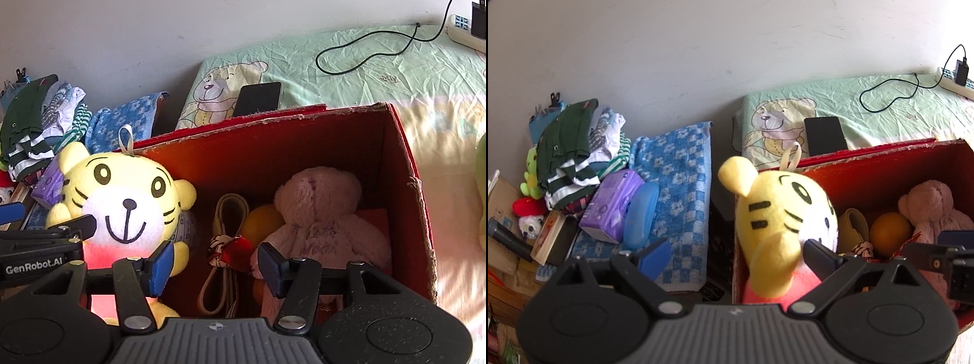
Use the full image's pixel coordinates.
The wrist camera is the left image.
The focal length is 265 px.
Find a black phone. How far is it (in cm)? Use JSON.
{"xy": [258, 98], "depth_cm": 40.3}
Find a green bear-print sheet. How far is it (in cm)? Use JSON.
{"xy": [374, 69], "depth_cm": 35.4}
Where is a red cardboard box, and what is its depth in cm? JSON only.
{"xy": [407, 178], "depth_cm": 13.2}
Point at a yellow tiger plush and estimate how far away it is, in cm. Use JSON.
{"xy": [124, 207], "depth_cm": 20.9}
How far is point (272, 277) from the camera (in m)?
0.10
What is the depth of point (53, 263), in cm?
12.0
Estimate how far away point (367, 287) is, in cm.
7.4
